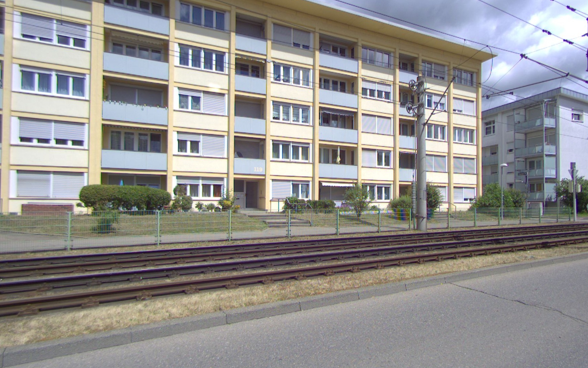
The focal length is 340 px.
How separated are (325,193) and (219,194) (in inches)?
332

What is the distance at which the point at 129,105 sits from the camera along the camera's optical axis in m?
19.6

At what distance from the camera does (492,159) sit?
48.0m

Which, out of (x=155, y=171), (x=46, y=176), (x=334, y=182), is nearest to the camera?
(x=46, y=176)

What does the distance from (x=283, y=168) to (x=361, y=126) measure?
25.0 ft

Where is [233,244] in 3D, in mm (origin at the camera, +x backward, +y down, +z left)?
(-11140, 1918, 2003)

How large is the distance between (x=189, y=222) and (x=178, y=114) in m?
8.38

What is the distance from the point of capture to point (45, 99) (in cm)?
1809

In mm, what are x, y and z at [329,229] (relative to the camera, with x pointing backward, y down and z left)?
(-15348, 1983, -1623)

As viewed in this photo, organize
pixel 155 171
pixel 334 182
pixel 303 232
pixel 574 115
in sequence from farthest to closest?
1. pixel 574 115
2. pixel 334 182
3. pixel 155 171
4. pixel 303 232

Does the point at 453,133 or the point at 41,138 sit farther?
the point at 453,133

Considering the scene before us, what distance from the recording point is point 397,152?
29461mm

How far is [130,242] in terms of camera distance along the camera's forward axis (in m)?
10.9

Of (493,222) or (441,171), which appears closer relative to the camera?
(493,222)

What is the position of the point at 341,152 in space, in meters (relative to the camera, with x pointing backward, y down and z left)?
(-27.94, -2.45, -3.88)

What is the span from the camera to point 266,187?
75.1 feet

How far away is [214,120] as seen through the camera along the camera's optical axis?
71.8ft

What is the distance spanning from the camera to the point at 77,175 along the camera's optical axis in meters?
18.7

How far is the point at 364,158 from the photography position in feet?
88.3

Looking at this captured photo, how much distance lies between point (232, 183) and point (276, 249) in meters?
12.9

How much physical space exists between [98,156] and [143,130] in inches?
127

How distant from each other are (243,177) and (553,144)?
3793 cm
